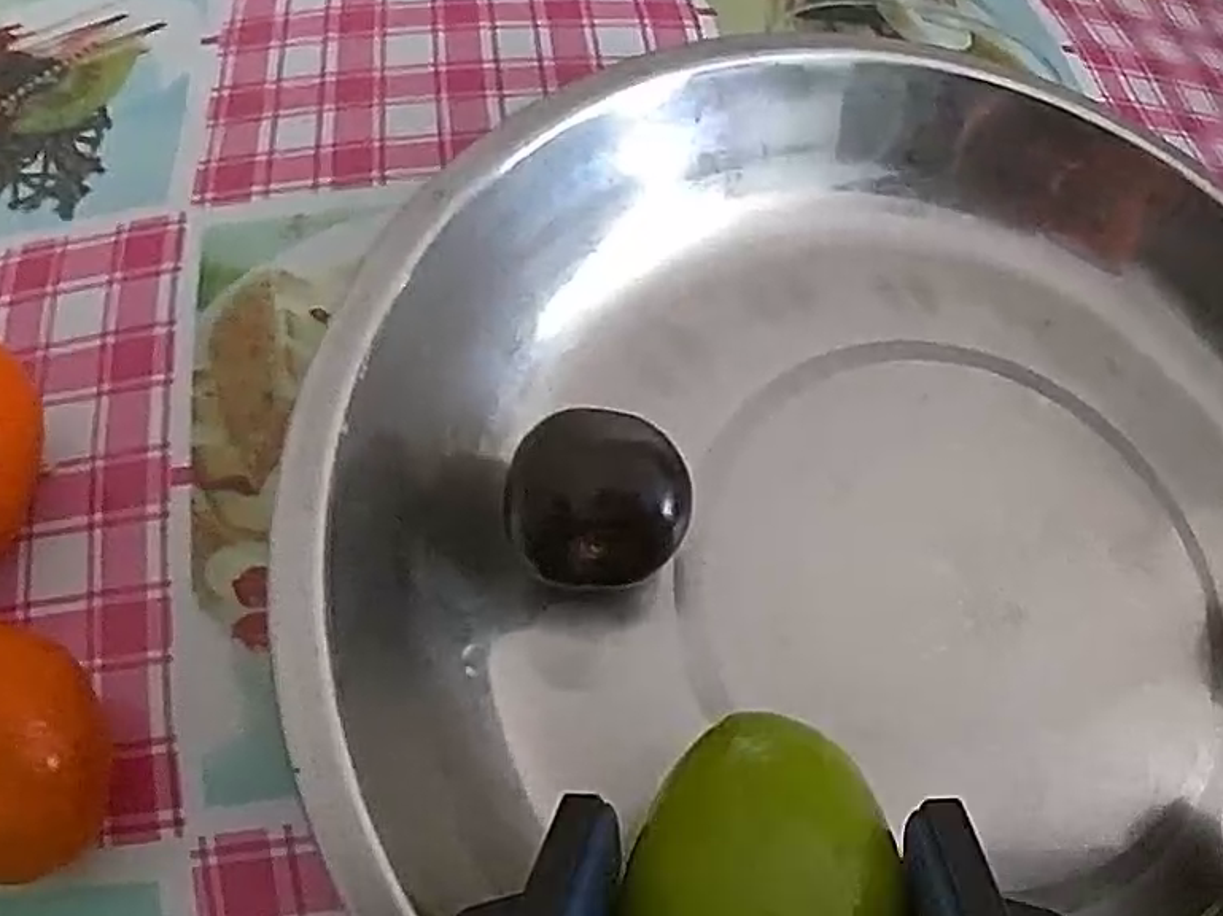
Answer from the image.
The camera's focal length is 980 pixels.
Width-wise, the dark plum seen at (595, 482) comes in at 0.028 m.
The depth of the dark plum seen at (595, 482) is 0.141 m.
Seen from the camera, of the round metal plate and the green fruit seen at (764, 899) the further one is the round metal plate.
